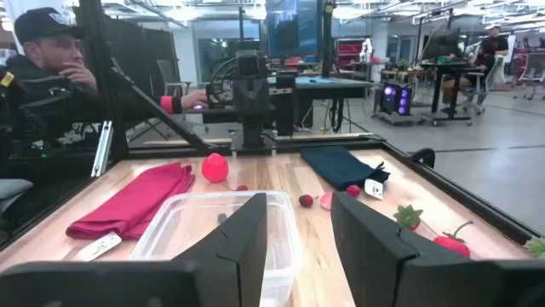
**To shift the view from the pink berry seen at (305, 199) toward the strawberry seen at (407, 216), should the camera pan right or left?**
Right.

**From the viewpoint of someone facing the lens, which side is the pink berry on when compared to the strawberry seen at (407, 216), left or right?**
Right.

